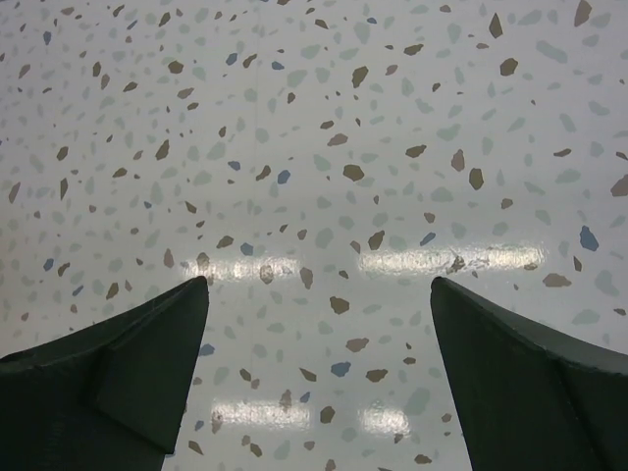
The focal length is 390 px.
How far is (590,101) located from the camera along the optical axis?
33.5cm

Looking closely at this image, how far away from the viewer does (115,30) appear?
475mm

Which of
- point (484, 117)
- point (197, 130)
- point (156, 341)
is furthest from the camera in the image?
point (197, 130)

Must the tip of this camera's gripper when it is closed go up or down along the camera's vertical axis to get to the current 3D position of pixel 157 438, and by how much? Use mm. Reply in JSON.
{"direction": "down", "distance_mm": 36}

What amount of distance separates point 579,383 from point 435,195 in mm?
301

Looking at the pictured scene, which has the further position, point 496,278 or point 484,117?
point 484,117

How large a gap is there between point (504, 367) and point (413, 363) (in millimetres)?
255

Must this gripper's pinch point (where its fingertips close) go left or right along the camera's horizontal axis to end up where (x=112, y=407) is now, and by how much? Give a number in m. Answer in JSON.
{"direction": "left", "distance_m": 0.044}

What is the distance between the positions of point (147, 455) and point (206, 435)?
299mm

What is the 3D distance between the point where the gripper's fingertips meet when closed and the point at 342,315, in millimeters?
210

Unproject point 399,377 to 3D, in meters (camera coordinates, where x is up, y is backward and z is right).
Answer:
(-0.117, -0.332, 0.067)

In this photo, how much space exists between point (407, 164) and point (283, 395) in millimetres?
244

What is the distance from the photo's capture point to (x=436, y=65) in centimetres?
37.3

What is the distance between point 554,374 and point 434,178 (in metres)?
0.302

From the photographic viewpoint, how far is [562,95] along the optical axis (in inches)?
13.43

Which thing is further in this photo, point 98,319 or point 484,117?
point 98,319

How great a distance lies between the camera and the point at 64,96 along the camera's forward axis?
1.561 feet

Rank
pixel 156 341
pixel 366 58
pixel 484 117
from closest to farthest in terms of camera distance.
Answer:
pixel 156 341, pixel 484 117, pixel 366 58

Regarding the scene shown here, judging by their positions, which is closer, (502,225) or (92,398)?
(92,398)

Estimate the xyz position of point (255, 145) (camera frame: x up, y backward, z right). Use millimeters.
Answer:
(100, -402, -69)

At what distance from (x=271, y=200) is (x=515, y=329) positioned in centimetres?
31.6

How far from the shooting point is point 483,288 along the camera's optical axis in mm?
330

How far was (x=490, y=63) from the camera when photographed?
1.184 ft

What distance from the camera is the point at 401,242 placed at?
0.352 meters

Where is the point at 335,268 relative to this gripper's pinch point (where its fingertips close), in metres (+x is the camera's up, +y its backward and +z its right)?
(-0.007, -0.212, 0.014)

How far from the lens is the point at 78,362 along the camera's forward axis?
7.2 centimetres

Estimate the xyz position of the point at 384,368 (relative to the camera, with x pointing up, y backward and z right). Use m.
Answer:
(-0.111, -0.337, 0.054)
